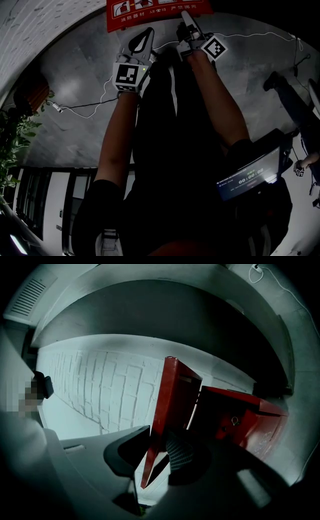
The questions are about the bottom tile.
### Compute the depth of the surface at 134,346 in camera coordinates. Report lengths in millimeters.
276mm

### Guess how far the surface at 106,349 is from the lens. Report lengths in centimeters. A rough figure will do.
28cm

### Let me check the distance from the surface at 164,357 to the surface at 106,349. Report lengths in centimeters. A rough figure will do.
28cm

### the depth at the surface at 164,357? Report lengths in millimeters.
281mm

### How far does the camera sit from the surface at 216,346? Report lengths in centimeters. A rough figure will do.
19cm

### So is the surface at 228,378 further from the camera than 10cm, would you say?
yes

